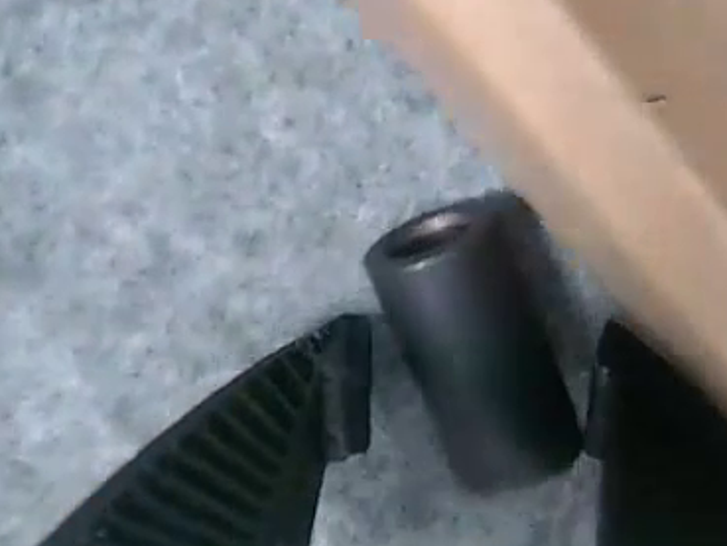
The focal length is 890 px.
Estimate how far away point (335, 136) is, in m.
0.115
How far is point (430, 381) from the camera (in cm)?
11.4
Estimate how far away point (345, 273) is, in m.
0.120
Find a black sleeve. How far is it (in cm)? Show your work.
Pixel: (471, 355)
Edge pixels: (437, 209), (509, 488)
Apparent size = √((509 − 437)² + (488 − 209)²) = 288 px
Real size ≈ 3.7 cm
Depth = focal length × real size / apparent size = 890 × 3.7 / 288 = 11.4 cm
